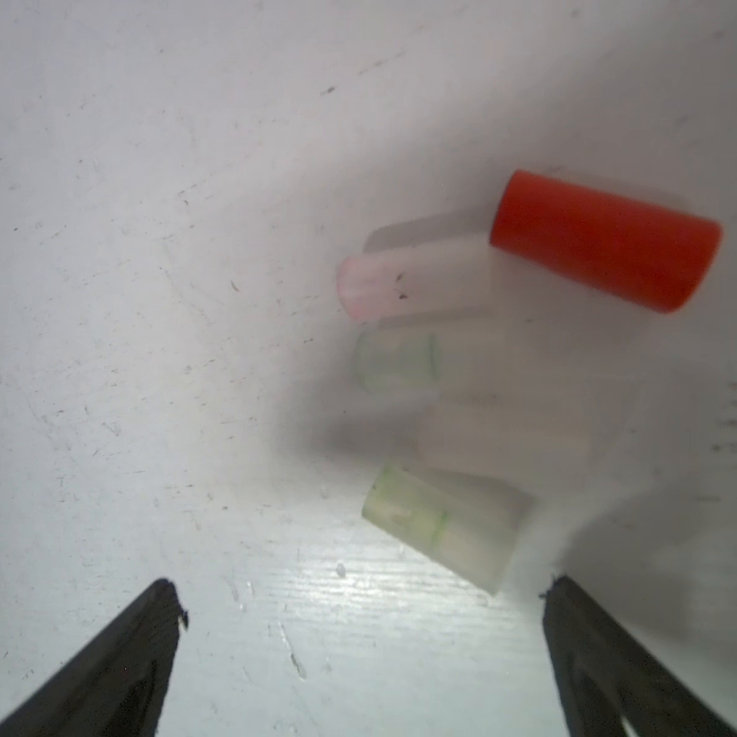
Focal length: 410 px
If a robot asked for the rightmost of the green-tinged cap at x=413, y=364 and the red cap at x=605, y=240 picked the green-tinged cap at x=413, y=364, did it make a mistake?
Yes
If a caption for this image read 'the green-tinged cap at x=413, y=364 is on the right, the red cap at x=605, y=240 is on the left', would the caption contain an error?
Yes
